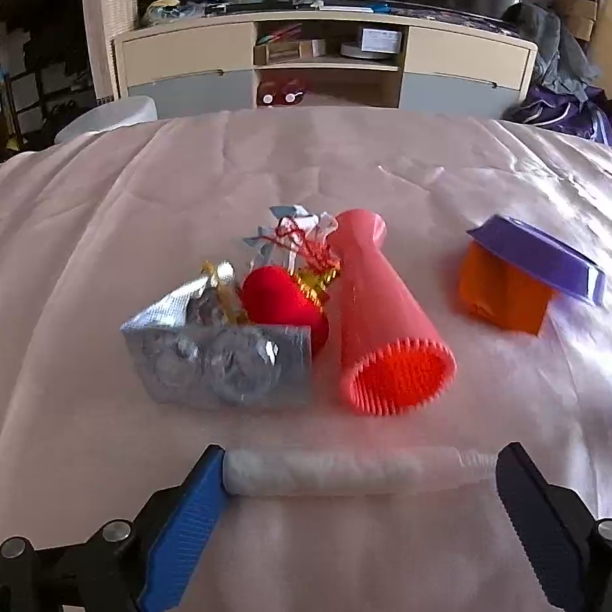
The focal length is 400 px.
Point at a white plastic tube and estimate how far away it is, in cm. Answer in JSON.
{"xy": [327, 474], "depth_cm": 11.3}
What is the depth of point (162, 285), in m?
0.165
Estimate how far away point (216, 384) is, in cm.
11.6
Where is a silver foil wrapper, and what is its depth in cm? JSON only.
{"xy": [216, 356], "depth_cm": 11.3}
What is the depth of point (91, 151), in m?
0.268
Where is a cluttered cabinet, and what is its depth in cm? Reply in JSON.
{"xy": [327, 63], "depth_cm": 112.1}
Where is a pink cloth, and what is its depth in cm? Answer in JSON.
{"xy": [41, 291], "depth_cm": 15.5}
